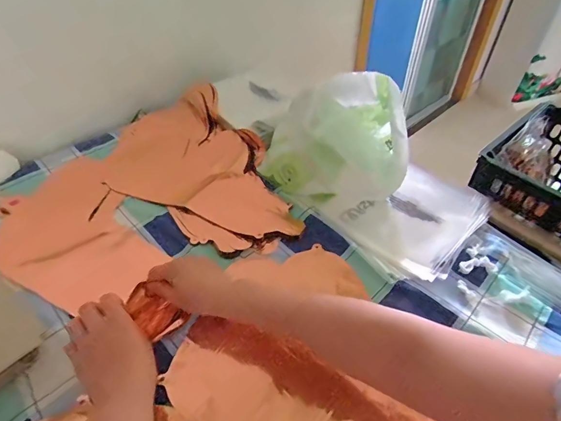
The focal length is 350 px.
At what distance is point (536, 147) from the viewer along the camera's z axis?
690 mm

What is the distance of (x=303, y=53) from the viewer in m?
1.492

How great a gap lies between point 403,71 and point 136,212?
2.257 meters

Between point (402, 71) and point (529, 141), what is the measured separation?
1892 millimetres

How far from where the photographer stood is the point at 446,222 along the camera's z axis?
1.883 ft

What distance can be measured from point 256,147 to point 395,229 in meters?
0.302

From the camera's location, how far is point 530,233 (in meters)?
0.578

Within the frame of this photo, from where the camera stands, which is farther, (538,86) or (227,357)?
(538,86)

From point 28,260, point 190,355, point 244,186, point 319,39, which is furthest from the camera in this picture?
point 319,39

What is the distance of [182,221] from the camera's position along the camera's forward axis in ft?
1.934

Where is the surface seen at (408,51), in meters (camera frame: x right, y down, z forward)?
(0.827, -1.023, 2.212)

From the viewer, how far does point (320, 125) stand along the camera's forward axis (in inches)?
23.32

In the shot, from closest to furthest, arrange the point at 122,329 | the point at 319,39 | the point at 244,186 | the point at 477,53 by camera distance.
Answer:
the point at 122,329, the point at 244,186, the point at 319,39, the point at 477,53

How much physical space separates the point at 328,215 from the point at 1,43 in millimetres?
791

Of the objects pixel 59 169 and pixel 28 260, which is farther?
pixel 59 169

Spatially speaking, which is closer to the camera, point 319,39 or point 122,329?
point 122,329

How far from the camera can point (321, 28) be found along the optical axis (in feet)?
4.484

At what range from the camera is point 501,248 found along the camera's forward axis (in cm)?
55.8

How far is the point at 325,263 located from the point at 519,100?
2.476 m

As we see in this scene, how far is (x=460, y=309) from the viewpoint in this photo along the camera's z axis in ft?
1.560

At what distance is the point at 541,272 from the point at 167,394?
21.70 inches

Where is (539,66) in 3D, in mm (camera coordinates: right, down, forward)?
(1693, -937, 2209)

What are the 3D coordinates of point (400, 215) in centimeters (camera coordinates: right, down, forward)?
(20.5, 0.8, 59.3)
